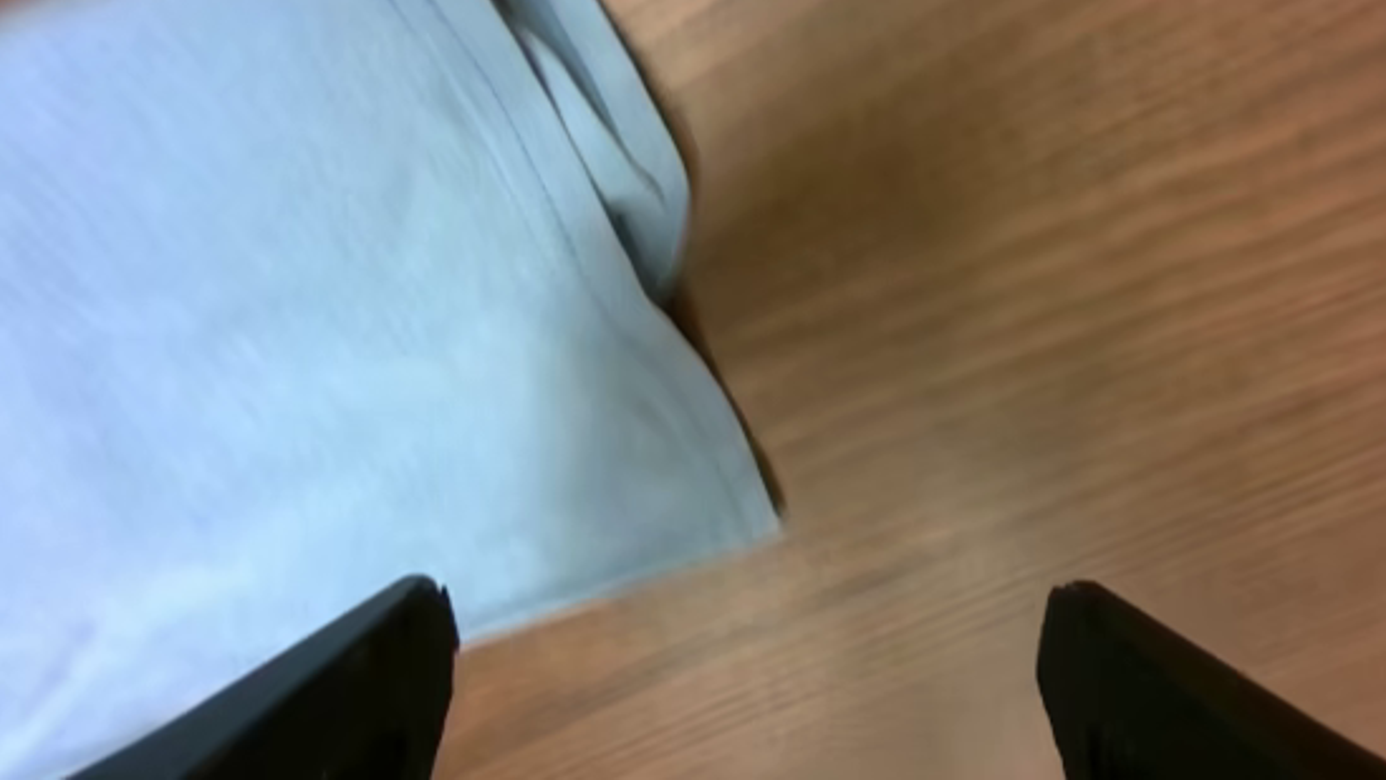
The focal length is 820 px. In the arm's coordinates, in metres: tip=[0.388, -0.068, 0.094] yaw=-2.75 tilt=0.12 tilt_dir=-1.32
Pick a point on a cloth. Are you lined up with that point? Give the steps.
Cloth: at (329, 377)
Going straight down, the gripper lands at: (740, 339)
Offset right in the image: about -0.098 m
Offset up in the image: about -0.010 m
Image right, in the arm's axes = (cos(yaw), sin(yaw)) = (cos(-2.75), sin(-2.75)) = (-0.924, -0.382)
Image up, in the arm's axes = (-sin(yaw), cos(yaw)) = (0.382, -0.924)
Move = offset right * image right + offset up * image up = -0.098 * (-0.924, -0.382) + (-0.010) * (0.382, -0.924) = (0.087, 0.047) m
Goal = tip + move = (0.388, -0.068) + (0.087, 0.047) = (0.475, -0.021) m
Distance to move = sqrt(0.087^2 + 0.047^2) = 0.099 m
Lined up (within 0.02 m)? 0.099 >= 0.02, so no
